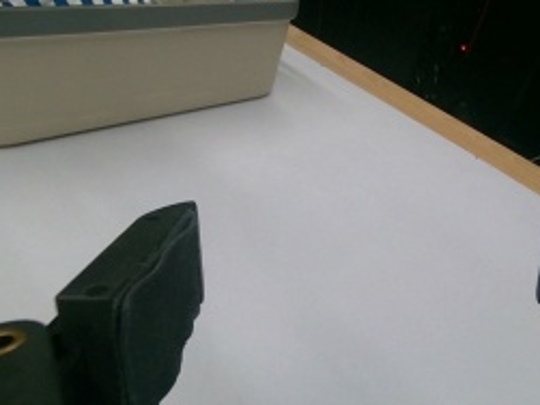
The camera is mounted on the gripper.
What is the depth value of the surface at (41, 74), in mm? Estimated at 292 mm.
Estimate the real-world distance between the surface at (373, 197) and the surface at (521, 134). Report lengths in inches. Best guess: 62.9 in.
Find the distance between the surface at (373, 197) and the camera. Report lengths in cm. Looks like 33.4 cm.
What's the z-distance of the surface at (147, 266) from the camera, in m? The depth is 0.075 m.
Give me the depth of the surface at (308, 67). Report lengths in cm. Somewhere near 50.1 cm.
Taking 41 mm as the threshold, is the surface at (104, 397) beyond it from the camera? Yes.
